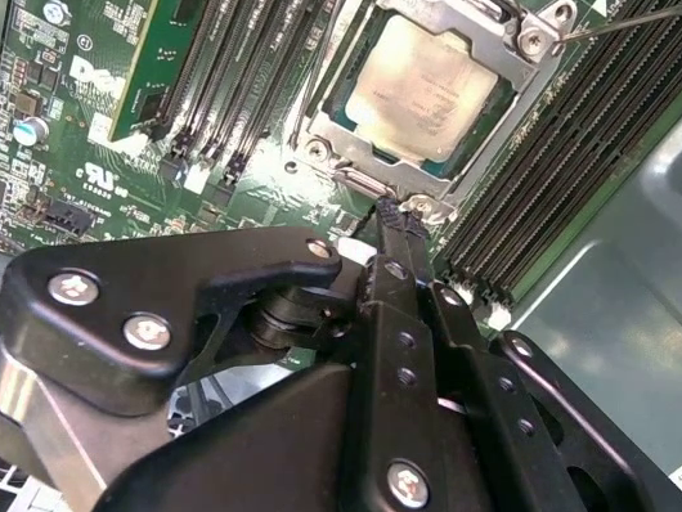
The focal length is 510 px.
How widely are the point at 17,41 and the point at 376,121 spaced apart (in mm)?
127

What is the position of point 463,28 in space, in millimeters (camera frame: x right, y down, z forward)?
(40, -74, 167)

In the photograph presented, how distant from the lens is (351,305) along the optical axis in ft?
0.380

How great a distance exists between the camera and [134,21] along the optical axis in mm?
174

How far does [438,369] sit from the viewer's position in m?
0.106

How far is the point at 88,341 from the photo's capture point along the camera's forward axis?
6.4cm

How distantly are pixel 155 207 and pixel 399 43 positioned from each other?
0.377 ft

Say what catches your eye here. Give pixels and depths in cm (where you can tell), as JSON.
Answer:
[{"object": "cpu cover", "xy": [520, 107], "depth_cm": 18.4}, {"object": "thin locking lever", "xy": [664, 10]}]

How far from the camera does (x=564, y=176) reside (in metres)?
0.198

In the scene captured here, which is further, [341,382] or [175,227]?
[175,227]

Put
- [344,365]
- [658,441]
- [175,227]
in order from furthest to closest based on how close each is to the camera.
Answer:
[175,227] > [658,441] > [344,365]

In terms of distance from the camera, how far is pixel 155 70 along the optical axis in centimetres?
16.1

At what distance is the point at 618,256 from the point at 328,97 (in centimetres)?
12.4

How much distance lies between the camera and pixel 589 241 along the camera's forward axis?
0.680 feet

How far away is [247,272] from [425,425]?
0.042 meters

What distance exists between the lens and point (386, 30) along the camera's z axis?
16.9cm

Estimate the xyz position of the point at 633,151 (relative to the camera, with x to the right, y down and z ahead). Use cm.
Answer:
(11.3, -4.0, 19.3)

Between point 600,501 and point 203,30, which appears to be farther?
point 203,30
